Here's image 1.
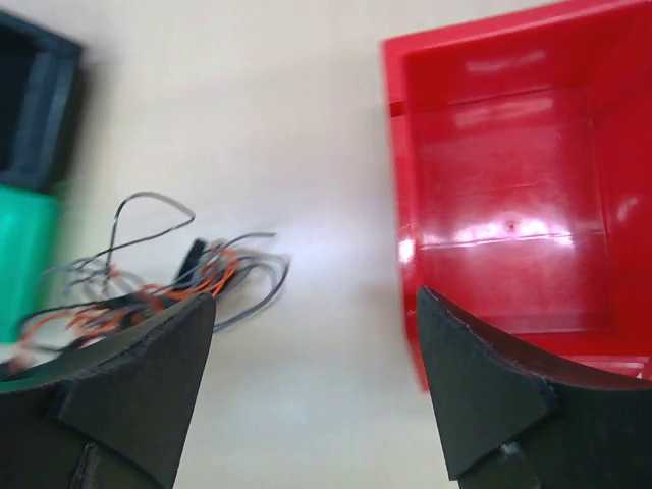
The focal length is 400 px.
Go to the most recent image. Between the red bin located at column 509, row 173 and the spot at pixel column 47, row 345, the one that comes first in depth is the red bin located at column 509, row 173.
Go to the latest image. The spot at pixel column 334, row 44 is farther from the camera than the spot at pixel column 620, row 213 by 0.064 m.
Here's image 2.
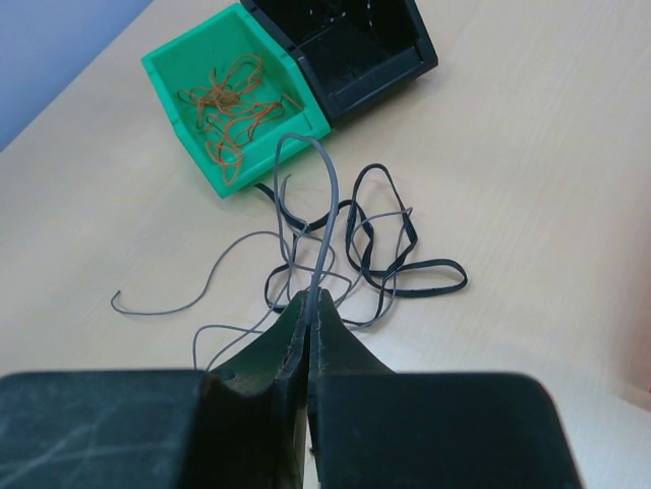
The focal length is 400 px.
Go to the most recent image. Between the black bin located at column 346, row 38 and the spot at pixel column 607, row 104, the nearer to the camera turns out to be the spot at pixel column 607, row 104.
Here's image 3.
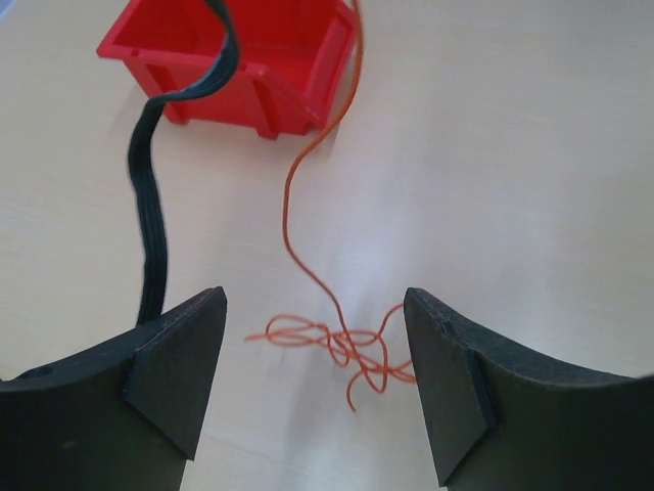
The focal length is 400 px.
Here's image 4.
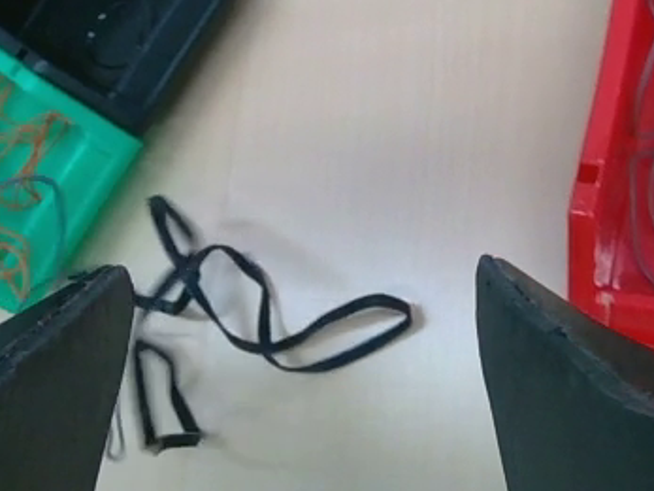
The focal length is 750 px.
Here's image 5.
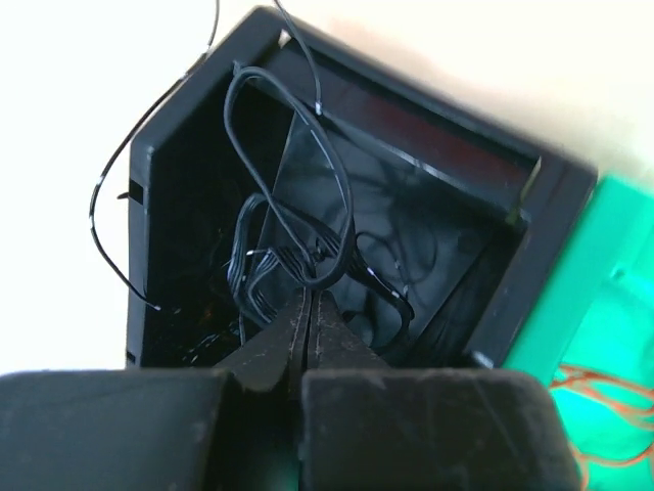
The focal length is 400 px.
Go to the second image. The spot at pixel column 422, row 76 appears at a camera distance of 0.407 m.
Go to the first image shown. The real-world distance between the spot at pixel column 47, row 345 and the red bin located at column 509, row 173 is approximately 0.379 m.
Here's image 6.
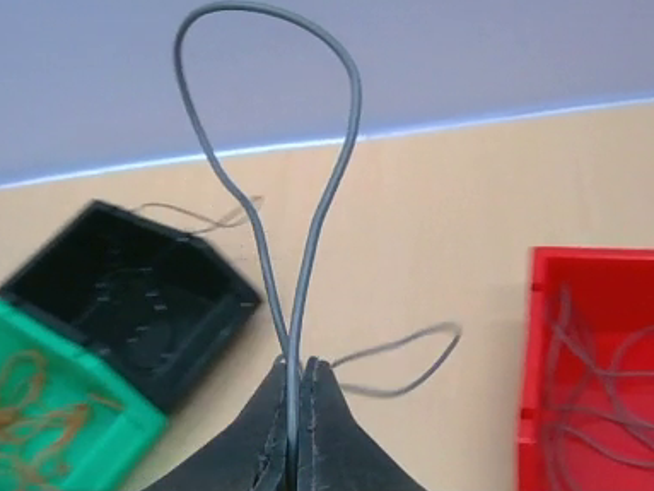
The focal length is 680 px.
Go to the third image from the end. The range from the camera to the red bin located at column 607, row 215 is 0.287 m.
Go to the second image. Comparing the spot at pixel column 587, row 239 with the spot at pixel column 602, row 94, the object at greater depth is the spot at pixel column 602, row 94.
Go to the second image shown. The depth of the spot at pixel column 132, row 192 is 0.440 m.
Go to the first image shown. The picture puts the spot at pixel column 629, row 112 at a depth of 0.188 m.
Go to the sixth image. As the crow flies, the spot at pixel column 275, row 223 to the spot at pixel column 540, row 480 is 0.345 m.
